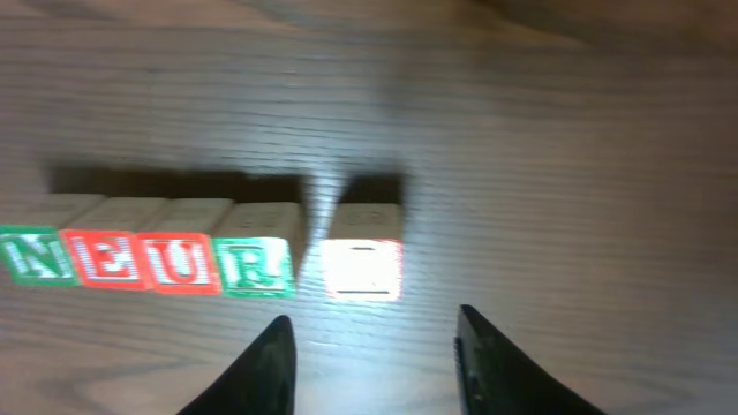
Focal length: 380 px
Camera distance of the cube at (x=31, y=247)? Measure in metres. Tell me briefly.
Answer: The camera is separated from the cube at (x=31, y=247) by 0.149 metres.
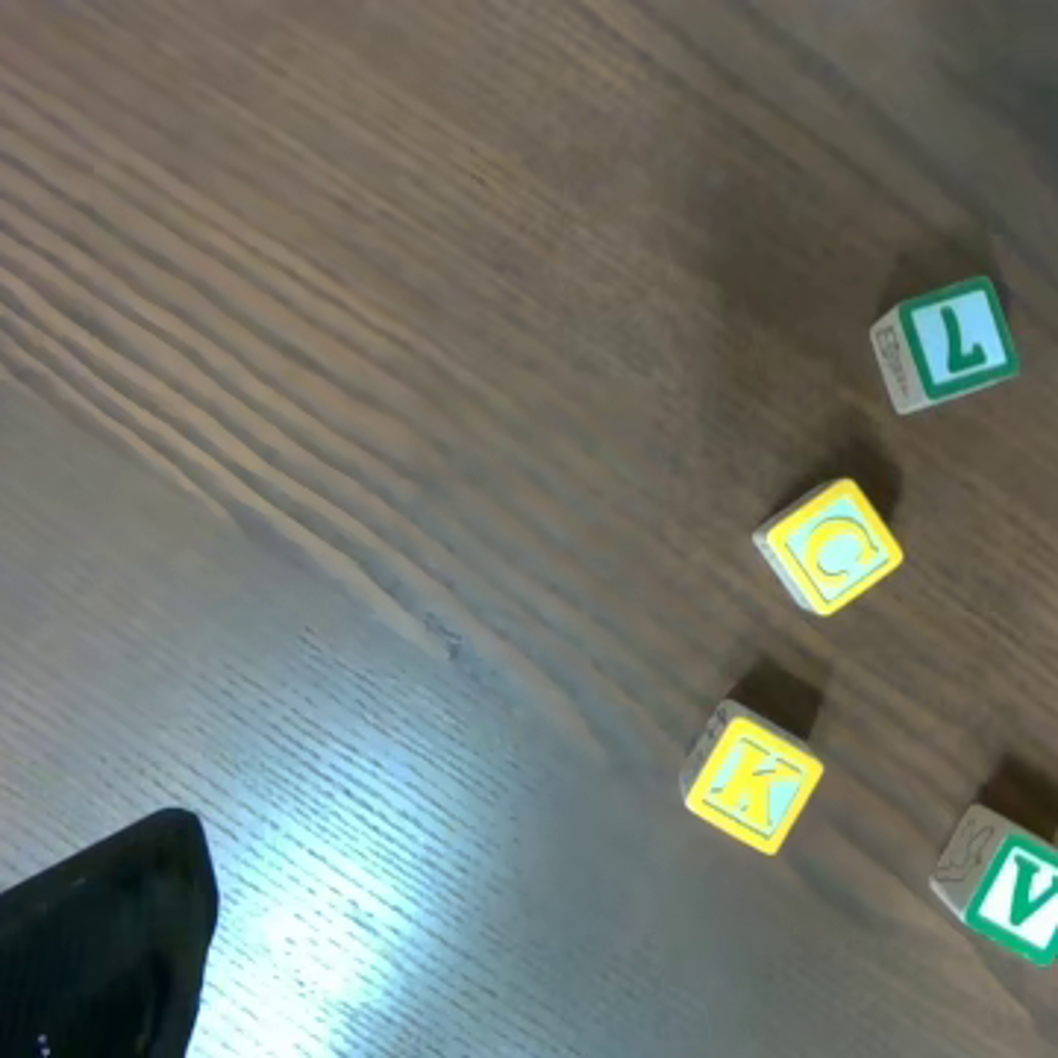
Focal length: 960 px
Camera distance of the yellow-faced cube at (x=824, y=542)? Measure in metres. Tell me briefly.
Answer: The camera is separated from the yellow-faced cube at (x=824, y=542) by 0.273 metres.
